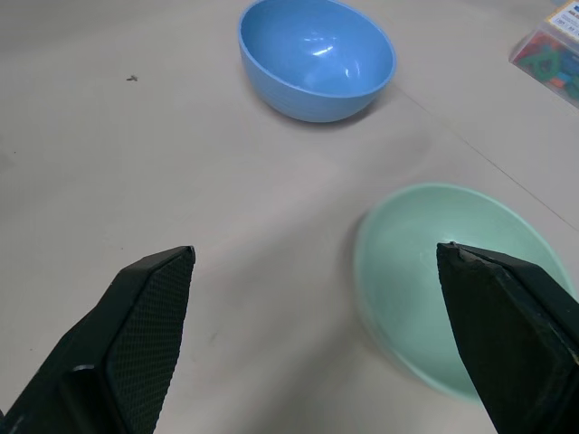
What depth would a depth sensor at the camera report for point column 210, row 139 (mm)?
About 287 millimetres
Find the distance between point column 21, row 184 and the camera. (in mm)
About 242 millimetres
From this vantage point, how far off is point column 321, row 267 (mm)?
About 247 millimetres
